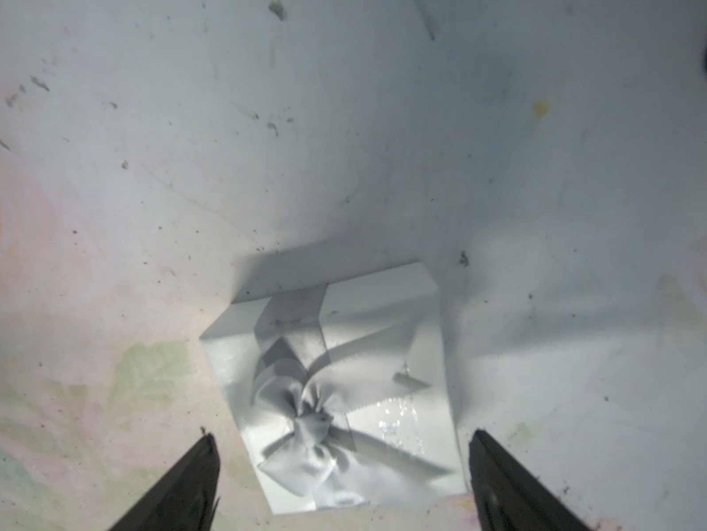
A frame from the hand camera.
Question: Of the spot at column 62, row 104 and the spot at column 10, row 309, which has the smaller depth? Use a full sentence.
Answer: Measured from the camera, the closer of the spot at column 62, row 104 and the spot at column 10, row 309 is the spot at column 62, row 104.

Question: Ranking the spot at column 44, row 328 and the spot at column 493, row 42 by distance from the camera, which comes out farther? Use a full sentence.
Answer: Of the pair the spot at column 44, row 328 and the spot at column 493, row 42, the one farther out is the spot at column 44, row 328.

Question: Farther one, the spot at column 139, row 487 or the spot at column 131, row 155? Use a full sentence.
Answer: Given the spot at column 139, row 487 and the spot at column 131, row 155, the farther one from the lens is the spot at column 139, row 487.

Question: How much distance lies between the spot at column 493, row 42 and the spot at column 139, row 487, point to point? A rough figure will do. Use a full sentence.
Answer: The distance separating the spot at column 493, row 42 and the spot at column 139, row 487 is roughly 24 centimeters.

